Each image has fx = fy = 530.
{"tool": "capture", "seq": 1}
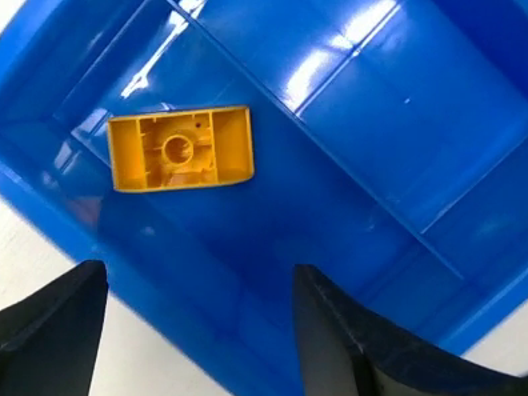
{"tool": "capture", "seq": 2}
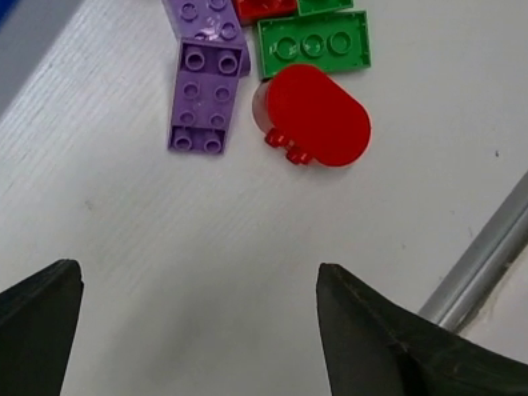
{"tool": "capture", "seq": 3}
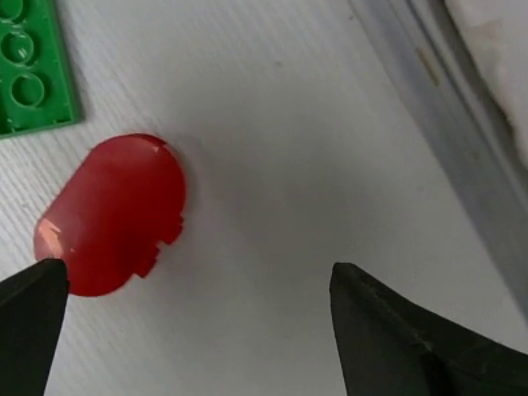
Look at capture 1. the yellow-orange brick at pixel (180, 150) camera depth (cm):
22.4
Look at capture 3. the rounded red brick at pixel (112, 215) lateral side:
left
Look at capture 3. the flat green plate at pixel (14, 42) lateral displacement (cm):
7.2 left
